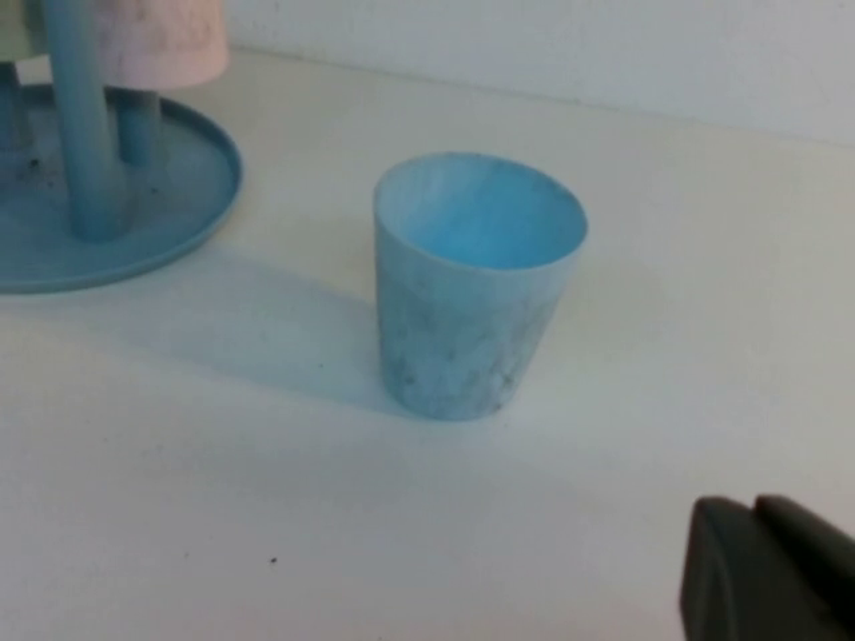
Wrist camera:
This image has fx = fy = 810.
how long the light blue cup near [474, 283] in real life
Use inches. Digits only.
4
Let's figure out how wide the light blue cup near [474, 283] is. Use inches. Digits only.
3
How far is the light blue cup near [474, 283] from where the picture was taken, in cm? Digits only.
27
